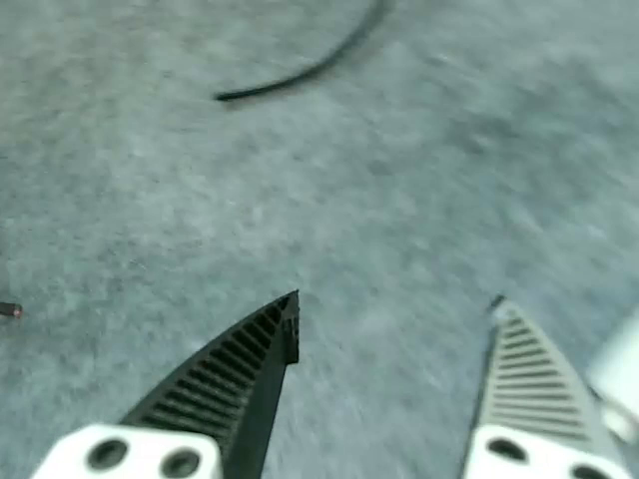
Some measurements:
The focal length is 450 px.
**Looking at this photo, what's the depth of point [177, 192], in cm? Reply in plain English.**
Measured from the camera, point [177, 192] is 19.9 cm away.

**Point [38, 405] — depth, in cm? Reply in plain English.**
Point [38, 405] sits 20.7 cm from the camera.

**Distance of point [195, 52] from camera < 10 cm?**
Nope.

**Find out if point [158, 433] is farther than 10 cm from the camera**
Nope.

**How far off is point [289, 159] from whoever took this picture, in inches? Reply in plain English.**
The z-distance from the camera to point [289, 159] is 7.5 in.

